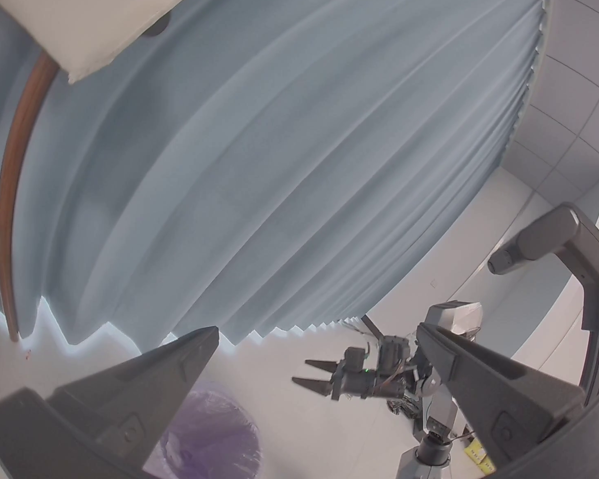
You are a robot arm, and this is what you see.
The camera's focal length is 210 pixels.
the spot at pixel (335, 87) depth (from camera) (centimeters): 32.6
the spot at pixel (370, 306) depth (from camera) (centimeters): 228.4
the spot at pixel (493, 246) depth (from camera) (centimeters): 193.0
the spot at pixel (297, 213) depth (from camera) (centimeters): 50.5
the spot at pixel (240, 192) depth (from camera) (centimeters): 37.3
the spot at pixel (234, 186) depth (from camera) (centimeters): 37.0
